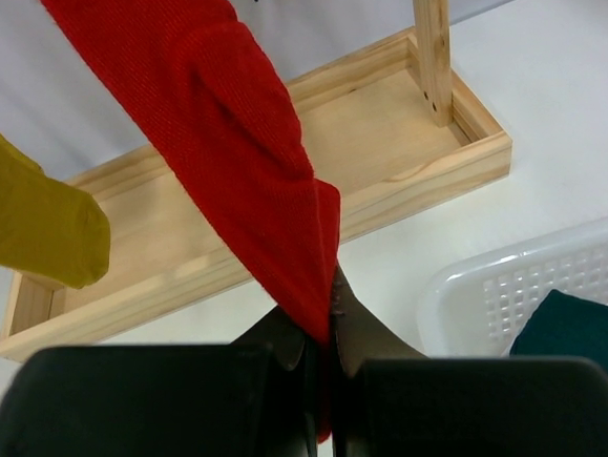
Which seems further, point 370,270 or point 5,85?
point 5,85

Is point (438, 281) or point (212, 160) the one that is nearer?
point (212, 160)

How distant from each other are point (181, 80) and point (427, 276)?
34.2 cm

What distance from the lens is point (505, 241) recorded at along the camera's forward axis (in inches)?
14.73

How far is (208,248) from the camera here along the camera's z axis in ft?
1.590

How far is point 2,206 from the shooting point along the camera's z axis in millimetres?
259

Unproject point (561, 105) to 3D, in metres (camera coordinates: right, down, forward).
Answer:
(0.284, -0.136, 0.437)

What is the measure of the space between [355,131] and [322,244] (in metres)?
0.435

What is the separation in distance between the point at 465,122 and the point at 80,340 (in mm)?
482

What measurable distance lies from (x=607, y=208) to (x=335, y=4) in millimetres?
423

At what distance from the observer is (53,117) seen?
61.0cm

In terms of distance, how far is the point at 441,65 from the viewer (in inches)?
15.94

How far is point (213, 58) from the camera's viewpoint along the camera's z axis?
7.9 cm

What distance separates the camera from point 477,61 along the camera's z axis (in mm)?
517

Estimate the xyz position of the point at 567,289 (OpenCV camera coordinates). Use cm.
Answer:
(18.4, 4.3, 27.8)

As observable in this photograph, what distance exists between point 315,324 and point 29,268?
25.5 centimetres

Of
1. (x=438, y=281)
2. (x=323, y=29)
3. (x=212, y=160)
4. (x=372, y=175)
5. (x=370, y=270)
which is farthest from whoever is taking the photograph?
(x=323, y=29)

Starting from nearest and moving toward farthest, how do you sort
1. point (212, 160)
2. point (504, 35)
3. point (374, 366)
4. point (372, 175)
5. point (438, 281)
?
point (374, 366) < point (212, 160) < point (438, 281) < point (372, 175) < point (504, 35)

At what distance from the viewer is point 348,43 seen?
1.984ft

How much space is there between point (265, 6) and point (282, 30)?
4.2cm

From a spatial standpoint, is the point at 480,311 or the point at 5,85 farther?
the point at 5,85

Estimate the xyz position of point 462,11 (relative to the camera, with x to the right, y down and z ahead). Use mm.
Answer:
(237, -325, 595)

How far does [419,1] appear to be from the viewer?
0.372 meters
